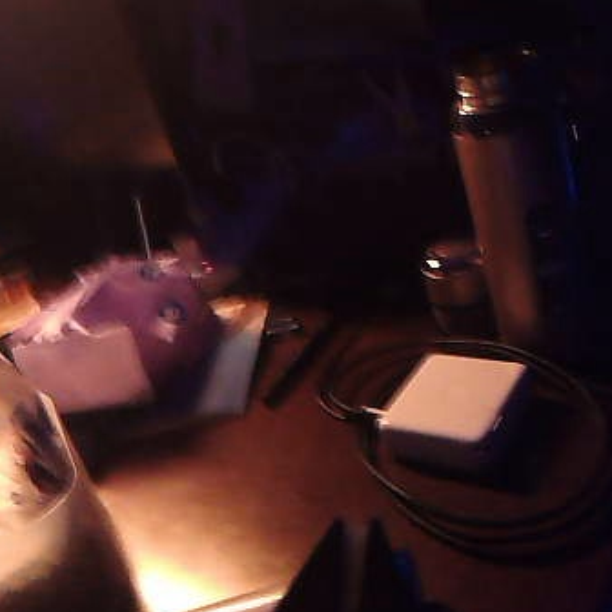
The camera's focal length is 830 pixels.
Query: Determine if the flat white block seen at (456, 399) is positioned left of the end effector.
Options: Yes | No
Result: No
Query: if the hand moves 20 inches straight ahead, does it still fall short of the flat white block seen at (456, 399)
Options: Yes | No
Result: No
